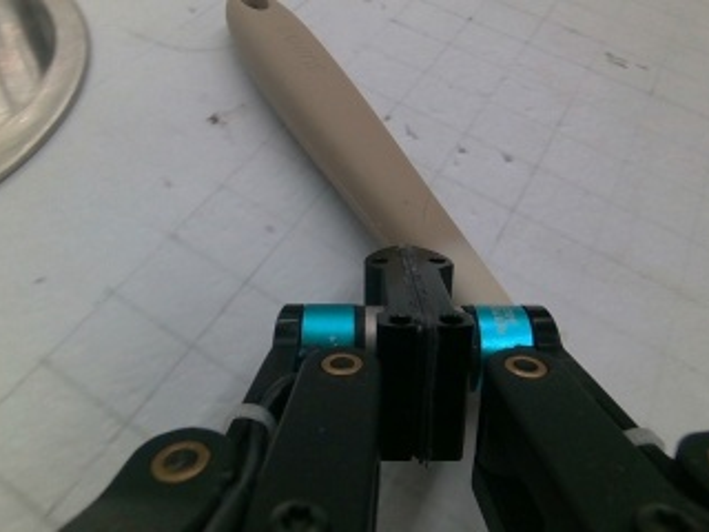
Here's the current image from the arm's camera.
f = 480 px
The spot at 309,238 is at a depth of 5 in.
Looking at the spot at 58,127 and the spot at 475,256, what sits nearer the lens is the spot at 475,256.
The range from the camera to the spot at 705,196 is 6 in.
The camera sees the spot at 182,329 at a depth of 4 in.
Between the spot at 475,256 and the spot at 160,311, the distance is 3 in.
The spot at 687,391 has a depth from the camera of 4 in.
From the viewpoint of this photo, the spot at 160,311 is 4 in away.
